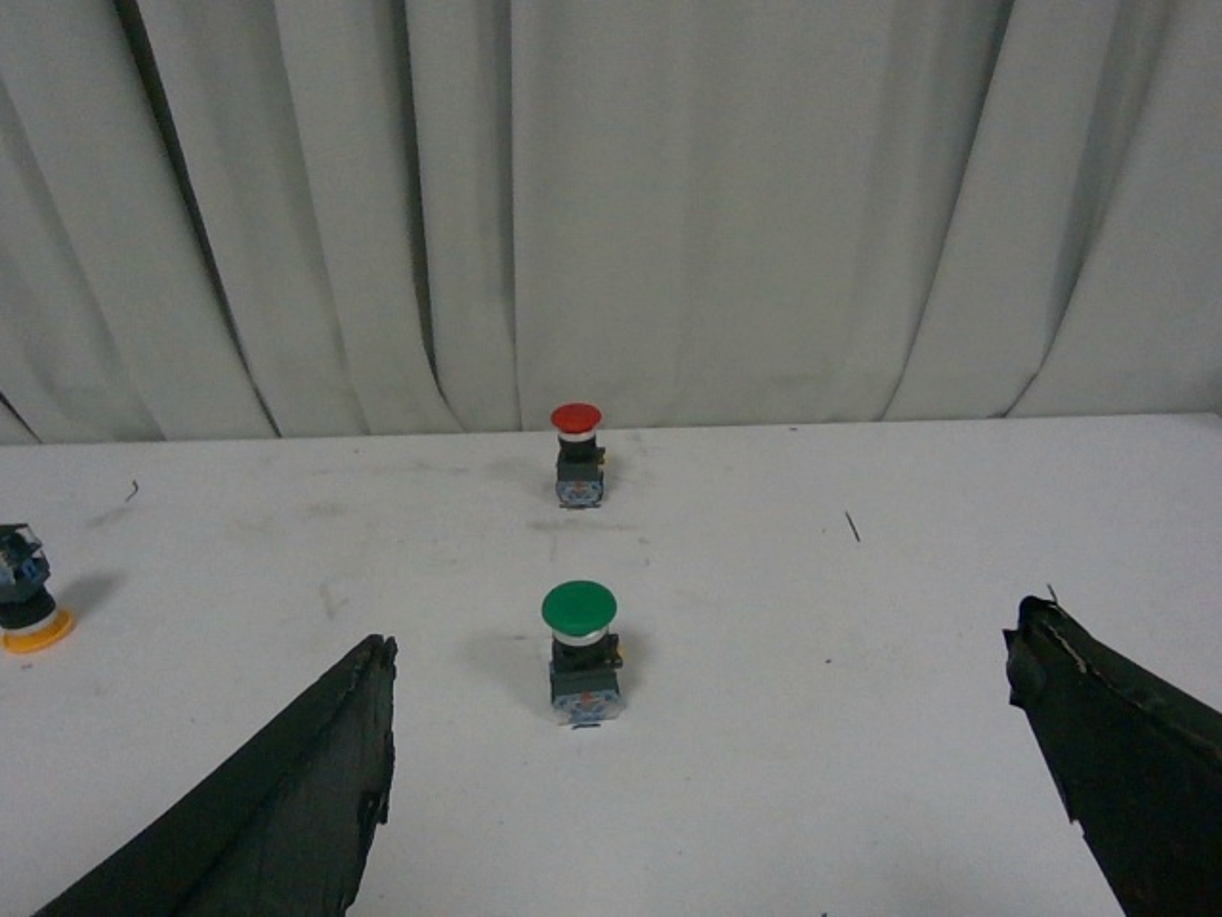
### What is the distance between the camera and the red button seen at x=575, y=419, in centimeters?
56.2

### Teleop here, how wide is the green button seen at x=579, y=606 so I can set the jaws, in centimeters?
3.9

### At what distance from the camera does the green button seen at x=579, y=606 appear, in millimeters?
410

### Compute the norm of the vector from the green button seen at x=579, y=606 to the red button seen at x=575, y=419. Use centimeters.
18.8

